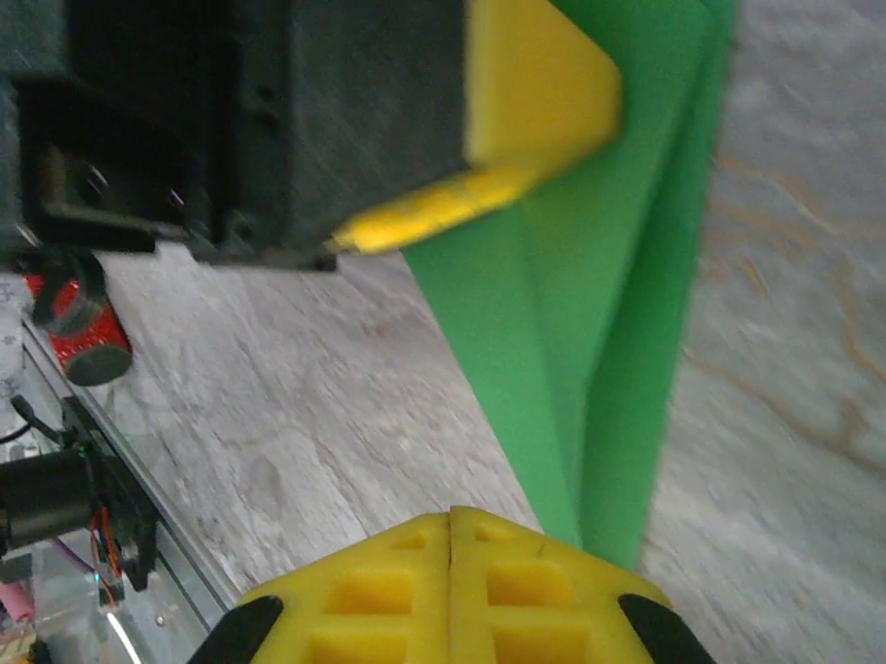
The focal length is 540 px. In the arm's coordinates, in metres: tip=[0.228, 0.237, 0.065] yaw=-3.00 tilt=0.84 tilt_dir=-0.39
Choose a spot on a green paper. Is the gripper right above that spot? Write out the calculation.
Green paper: pixel (555, 293)
Where the gripper would land: (597, 468)
Gap right in the picture ≈ -0.010 m
Gap up in the picture ≈ 0.043 m
Picture right, in the arm's axes = (cos(yaw), sin(yaw)) = (cos(-3.00), sin(-3.00)) = (-0.990, -0.141)
Picture up, in the arm's axes = (-sin(yaw), cos(yaw)) = (0.141, -0.990)
Move = gap right × picture right + gap up × picture up = -0.010 × (-0.990, -0.141) + 0.043 × (0.141, -0.990) = (0.016, -0.041) m
Target = tip + move = (0.228, 0.237) + (0.016, -0.041) = (0.244, 0.196) m
Length of the move = √(0.016² + (-0.041)²) = 0.044 m
Lined up (within 0.02 m)? 0.044 ≥ 0.02, so no
